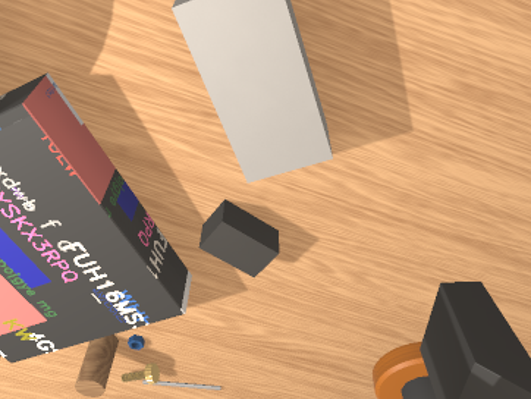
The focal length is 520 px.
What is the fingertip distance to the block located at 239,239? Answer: 9.2 inches
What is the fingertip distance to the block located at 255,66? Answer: 6.9 inches
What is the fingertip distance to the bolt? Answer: 15.0 inches
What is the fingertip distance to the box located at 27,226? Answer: 9.9 inches
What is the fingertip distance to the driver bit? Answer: 16.2 inches
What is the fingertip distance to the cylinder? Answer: 13.6 inches
